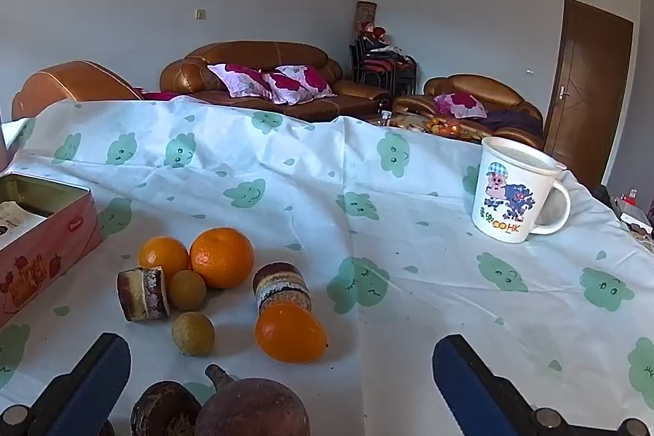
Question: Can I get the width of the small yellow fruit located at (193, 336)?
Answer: Probably around 2.5cm.

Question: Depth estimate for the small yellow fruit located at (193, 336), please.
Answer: I'd say 19.7cm.

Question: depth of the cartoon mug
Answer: About 31.2cm.

